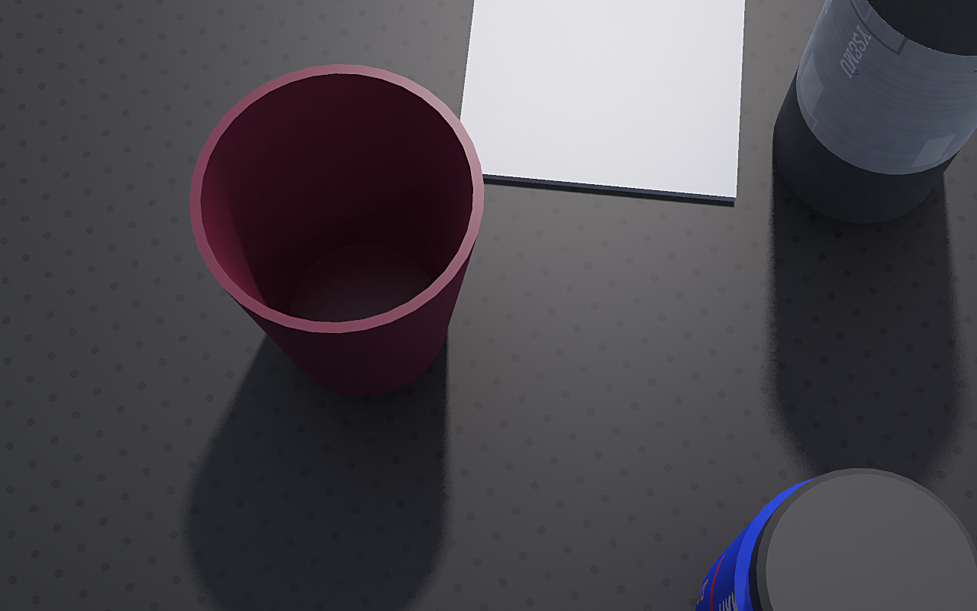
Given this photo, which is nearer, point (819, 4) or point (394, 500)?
point (394, 500)

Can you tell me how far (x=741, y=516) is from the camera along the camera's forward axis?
45.8 centimetres

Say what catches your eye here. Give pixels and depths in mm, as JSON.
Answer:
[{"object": "cup", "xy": [341, 220], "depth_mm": 470}]

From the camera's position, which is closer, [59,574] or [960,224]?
[59,574]

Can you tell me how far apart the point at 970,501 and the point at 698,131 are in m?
0.155

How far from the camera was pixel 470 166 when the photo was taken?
0.390m

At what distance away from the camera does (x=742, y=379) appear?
474 mm

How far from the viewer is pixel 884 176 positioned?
45.9 cm

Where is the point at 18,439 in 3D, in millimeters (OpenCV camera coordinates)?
(-154, 44, 466)

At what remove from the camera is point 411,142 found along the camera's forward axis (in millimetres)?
420

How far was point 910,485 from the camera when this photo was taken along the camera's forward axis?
36.1cm

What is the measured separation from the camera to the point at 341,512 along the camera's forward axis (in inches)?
18.03

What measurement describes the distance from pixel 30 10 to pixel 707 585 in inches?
12.52

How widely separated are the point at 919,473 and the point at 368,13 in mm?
253

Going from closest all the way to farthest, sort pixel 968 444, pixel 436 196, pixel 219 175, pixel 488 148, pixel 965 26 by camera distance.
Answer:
1. pixel 965 26
2. pixel 219 175
3. pixel 436 196
4. pixel 968 444
5. pixel 488 148

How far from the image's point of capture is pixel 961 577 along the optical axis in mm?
354

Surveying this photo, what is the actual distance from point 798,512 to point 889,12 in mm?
138

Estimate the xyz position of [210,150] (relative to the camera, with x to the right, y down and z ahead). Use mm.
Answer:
(-77, -43, 391)
